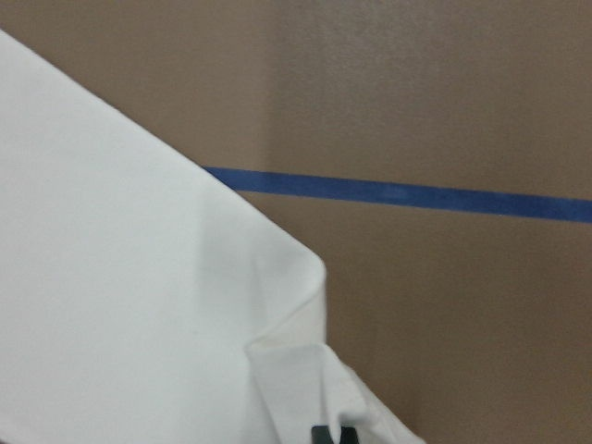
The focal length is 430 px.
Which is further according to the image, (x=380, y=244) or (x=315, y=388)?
(x=380, y=244)

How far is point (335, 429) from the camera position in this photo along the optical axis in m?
0.150

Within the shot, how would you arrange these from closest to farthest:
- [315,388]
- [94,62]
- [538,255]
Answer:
1. [315,388]
2. [538,255]
3. [94,62]

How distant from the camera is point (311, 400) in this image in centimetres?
16.8

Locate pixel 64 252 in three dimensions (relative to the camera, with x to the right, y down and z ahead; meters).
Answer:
(-0.112, 0.016, 0.206)

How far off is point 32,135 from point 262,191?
0.118 meters

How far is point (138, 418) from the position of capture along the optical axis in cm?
19.9

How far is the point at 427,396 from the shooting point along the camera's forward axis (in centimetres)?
19.0

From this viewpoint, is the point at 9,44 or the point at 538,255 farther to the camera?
the point at 9,44

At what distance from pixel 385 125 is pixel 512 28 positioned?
72mm

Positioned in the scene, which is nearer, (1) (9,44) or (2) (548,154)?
(2) (548,154)

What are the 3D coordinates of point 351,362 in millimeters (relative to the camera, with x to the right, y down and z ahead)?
(25, 64, 193)

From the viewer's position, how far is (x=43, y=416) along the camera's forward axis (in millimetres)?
203

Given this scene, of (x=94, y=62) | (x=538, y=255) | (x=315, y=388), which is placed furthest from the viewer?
(x=94, y=62)

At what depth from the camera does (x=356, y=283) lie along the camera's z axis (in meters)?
0.195

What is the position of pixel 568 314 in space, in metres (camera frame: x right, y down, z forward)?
(0.119, 0.041, 0.187)

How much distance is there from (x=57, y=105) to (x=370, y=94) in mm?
152

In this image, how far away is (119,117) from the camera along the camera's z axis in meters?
0.206

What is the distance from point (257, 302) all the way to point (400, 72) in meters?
0.125

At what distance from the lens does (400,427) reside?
0.565 feet

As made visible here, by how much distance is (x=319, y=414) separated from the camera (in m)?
0.164

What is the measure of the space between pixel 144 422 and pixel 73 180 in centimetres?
12.0

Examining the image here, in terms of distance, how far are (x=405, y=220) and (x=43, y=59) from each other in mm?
194
